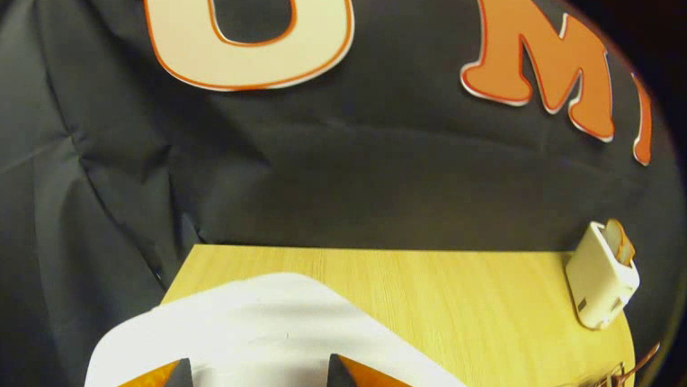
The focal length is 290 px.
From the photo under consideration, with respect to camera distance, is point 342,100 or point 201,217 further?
point 201,217

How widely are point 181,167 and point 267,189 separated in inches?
7.17

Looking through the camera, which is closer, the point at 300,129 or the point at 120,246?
the point at 300,129

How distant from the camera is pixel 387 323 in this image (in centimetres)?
45.0

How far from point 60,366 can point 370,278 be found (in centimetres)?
71.3

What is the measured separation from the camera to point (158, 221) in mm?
492

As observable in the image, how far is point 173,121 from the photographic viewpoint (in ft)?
1.35

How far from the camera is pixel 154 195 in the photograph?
1.570 ft

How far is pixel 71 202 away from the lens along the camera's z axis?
1.157 feet

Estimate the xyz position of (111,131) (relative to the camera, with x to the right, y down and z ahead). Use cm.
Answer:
(-39.8, -15.2, 38.5)

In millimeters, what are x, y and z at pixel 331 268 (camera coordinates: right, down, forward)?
(-20, 164, 542)

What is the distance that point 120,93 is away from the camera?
36.7 centimetres

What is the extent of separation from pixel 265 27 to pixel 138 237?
0.51 m

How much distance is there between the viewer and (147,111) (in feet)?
1.31

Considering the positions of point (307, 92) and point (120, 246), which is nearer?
point (307, 92)

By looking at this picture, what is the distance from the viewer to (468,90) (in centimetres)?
32.9

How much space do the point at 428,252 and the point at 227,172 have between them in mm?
445

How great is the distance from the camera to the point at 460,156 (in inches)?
15.59

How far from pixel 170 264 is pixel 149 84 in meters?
0.43

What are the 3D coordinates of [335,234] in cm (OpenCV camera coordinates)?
(-1.3, 8.3, 51.6)

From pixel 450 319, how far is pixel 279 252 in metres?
0.37
